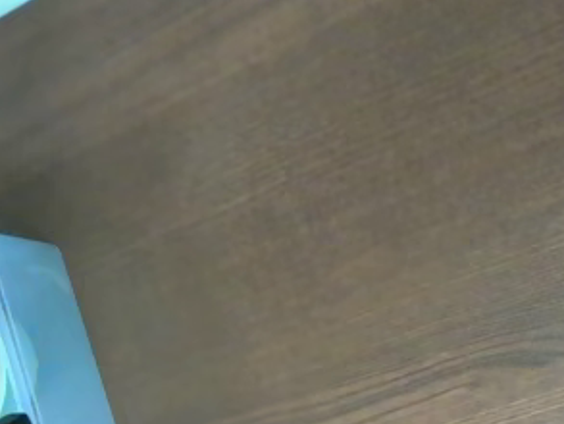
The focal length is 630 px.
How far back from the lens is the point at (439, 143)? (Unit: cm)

41.9 centimeters

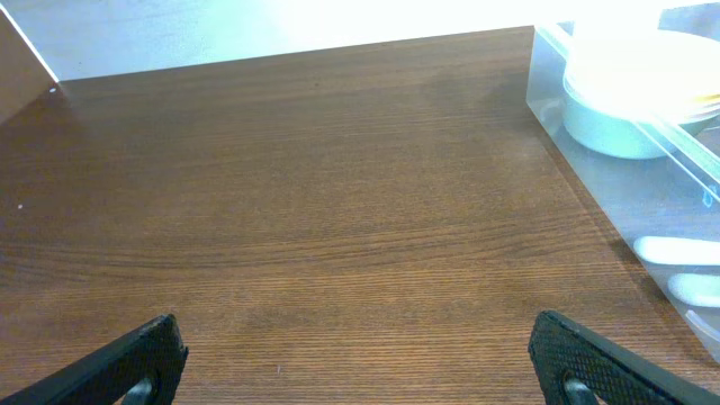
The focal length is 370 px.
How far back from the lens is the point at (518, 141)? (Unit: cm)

36.0 centimeters

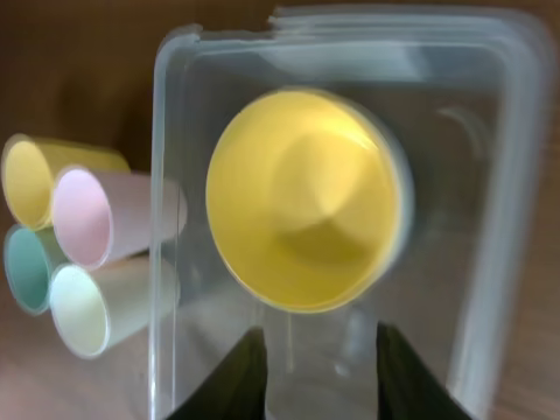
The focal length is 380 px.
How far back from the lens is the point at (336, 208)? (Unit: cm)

24.4 centimeters

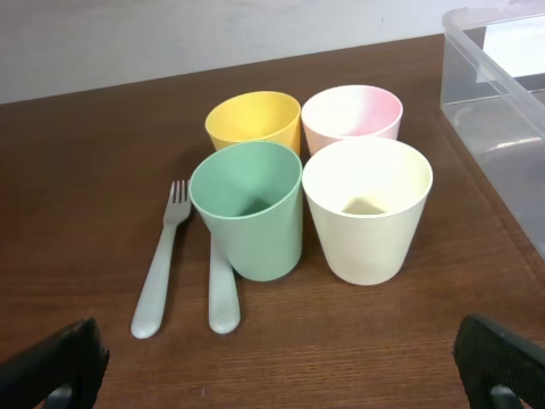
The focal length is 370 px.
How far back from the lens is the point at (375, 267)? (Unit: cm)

24.3 centimeters

